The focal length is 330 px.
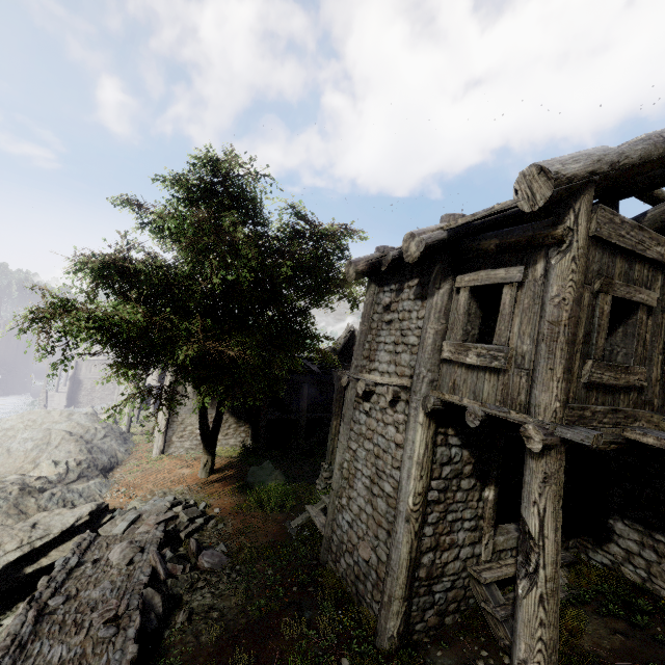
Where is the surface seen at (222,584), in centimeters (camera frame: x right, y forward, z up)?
(-253, 768, -582)

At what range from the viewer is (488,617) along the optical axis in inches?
234

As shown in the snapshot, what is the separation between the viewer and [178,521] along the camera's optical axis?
34.7 ft

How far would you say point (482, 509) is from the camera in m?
6.62

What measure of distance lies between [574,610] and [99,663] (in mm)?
8406

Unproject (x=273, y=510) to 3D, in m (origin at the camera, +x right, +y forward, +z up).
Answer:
(-2.05, 11.59, -6.21)

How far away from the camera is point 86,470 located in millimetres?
14508

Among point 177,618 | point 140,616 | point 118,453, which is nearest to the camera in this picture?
point 140,616

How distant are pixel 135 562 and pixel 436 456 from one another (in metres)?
7.52

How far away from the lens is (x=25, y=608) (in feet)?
20.2

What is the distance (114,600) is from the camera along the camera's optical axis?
6.39 m

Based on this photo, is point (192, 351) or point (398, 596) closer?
point (398, 596)

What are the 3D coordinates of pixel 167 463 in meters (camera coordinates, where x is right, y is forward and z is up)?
(-8.44, 17.05, -6.74)

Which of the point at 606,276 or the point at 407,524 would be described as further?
the point at 407,524

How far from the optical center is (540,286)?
15.2 feet

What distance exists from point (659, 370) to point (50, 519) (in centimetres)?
1502

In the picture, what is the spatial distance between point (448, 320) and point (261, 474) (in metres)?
11.6

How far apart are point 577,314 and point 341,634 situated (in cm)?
682

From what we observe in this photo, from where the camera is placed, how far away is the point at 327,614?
6.51m

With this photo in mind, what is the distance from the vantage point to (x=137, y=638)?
6305mm

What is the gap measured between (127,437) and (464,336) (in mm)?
22673

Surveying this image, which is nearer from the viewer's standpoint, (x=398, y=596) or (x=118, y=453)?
(x=398, y=596)

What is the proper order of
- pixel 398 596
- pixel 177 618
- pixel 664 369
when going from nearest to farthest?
pixel 664 369 → pixel 398 596 → pixel 177 618
